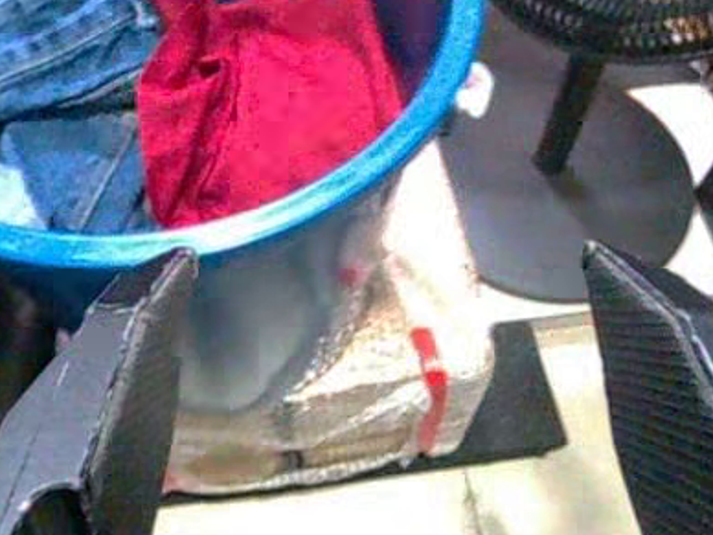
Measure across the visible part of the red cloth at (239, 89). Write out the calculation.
Physical size ~ 13.8 cm
Opposite edges: (139, 103), (390, 69)
Apparent size = sqrt((390 - 139)**2 + (103 - 69)**2) = 253 px
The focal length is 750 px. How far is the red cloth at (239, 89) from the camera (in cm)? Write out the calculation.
Depth = focal length * physical size / apparent size = 750 * 13.8 / 253 = 40.9 cm
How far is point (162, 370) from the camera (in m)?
0.093
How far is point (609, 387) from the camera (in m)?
0.110
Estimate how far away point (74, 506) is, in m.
0.069
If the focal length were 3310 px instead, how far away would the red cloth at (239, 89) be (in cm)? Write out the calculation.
Depth = focal length * physical size / apparent size = 3310 * 13.8 / 253 = 180.5 cm
